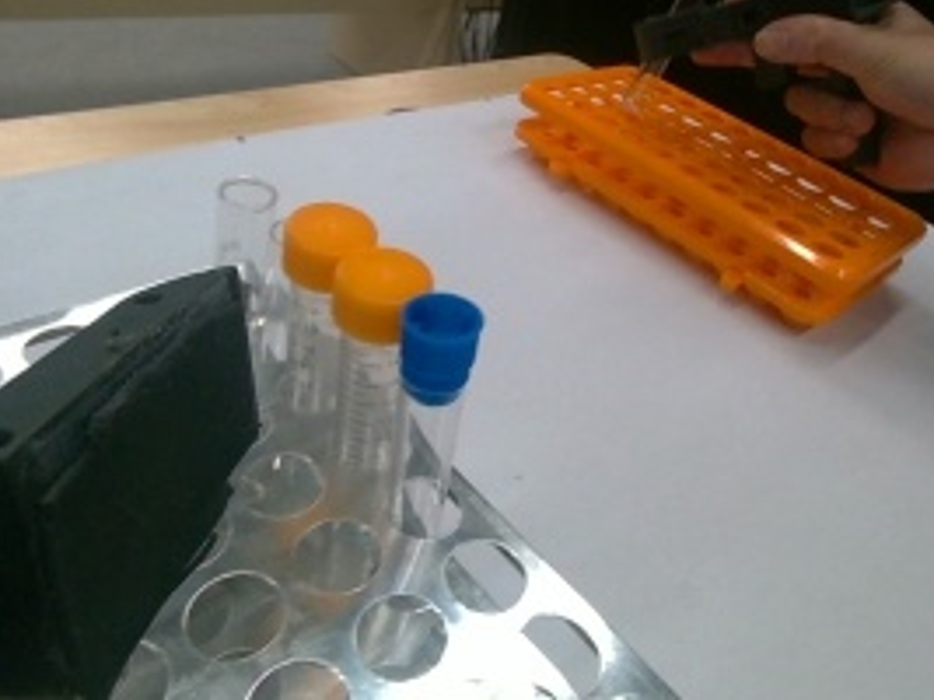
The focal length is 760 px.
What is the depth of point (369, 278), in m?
0.157
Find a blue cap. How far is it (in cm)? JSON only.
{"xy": [439, 316], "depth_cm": 15.6}
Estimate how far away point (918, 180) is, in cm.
39.9
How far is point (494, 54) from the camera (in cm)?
162.7
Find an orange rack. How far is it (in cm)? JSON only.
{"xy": [799, 236], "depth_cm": 40.0}
